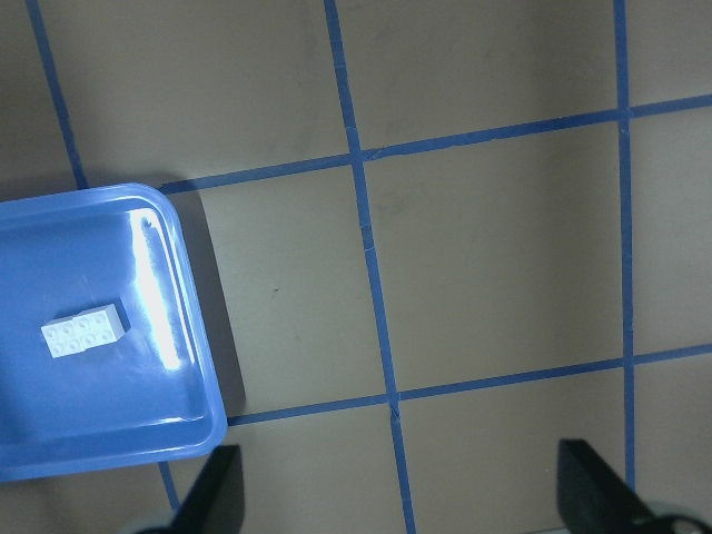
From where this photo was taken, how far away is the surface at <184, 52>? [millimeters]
433 millimetres
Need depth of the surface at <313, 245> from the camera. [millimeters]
478 millimetres
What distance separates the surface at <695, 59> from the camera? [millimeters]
441 millimetres
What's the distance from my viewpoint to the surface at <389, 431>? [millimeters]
530 millimetres
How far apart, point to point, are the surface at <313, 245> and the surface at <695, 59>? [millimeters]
369 millimetres
